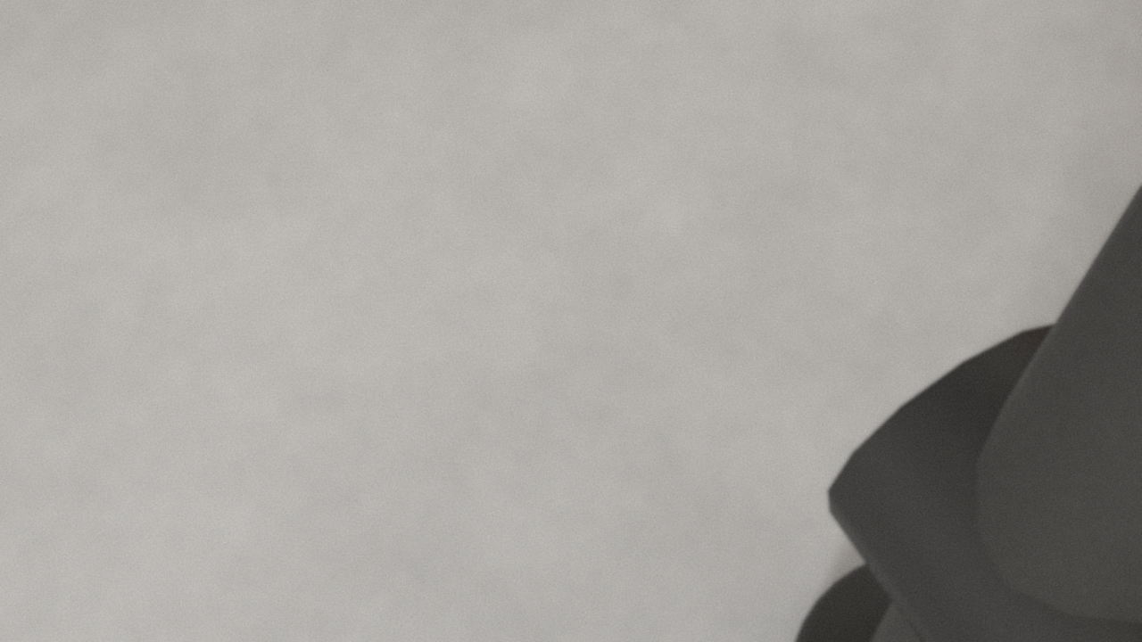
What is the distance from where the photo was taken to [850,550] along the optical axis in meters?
0.53

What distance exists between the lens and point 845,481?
1.167 ft

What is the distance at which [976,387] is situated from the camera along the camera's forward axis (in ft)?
1.10

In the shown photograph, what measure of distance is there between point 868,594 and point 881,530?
0.14m

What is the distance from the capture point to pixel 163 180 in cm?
62.9

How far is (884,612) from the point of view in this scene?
0.47m

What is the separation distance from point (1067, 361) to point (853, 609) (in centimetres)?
22.3

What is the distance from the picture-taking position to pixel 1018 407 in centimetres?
30.1

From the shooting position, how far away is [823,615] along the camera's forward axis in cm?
47.5

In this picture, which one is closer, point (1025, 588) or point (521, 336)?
point (1025, 588)

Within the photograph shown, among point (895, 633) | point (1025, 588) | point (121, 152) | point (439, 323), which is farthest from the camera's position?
point (121, 152)

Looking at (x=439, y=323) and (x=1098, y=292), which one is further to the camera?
(x=439, y=323)

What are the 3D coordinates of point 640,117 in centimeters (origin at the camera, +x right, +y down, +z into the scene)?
(3.4, -9.9, 64.8)

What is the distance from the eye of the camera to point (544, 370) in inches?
22.49

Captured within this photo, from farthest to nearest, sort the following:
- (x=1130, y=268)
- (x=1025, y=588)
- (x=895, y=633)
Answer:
(x=895, y=633) → (x=1025, y=588) → (x=1130, y=268)

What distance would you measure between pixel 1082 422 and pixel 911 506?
0.242 feet

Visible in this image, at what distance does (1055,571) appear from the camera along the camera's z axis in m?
0.30

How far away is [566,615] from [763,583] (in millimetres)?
78

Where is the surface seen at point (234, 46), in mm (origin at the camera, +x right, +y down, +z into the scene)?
(-171, -140, 676)

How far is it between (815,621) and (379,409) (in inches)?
7.97

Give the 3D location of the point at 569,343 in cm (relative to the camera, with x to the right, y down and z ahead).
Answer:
(-0.1, 1.0, 57.8)

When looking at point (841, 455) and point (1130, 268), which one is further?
point (841, 455)
